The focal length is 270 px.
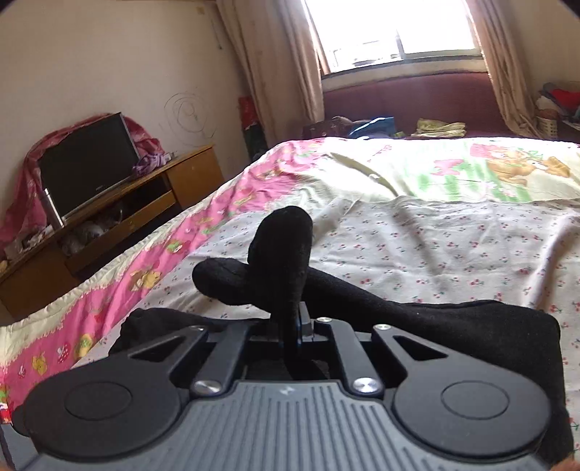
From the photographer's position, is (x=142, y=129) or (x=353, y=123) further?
(x=353, y=123)

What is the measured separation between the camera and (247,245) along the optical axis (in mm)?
499

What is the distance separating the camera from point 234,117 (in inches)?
86.03

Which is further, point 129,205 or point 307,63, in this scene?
point 307,63

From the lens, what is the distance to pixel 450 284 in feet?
0.969

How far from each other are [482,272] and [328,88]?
2.068 meters

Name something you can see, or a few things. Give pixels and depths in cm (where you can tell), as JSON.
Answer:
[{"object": "dark screen", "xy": [87, 166], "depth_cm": 111.6}, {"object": "wooden TV stand", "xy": [119, 217], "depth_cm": 106.9}, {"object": "maroon bench", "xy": [417, 94], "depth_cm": 153.4}, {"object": "window", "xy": [395, 29]}]

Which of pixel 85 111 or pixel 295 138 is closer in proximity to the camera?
pixel 85 111

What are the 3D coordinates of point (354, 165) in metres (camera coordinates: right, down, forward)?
(0.203, -0.236, 0.767)

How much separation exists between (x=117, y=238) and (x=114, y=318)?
714mm

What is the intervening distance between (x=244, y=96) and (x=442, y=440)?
2615 mm

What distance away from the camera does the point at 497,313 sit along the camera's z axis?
191mm

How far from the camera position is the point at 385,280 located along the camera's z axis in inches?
13.37

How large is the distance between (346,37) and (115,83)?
5.984 ft

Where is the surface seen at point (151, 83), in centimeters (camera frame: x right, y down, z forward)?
(-94.7, -113.4, 147.4)

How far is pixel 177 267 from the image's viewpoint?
0.495m

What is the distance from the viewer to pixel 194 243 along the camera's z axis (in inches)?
23.42

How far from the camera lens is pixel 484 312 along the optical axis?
199mm
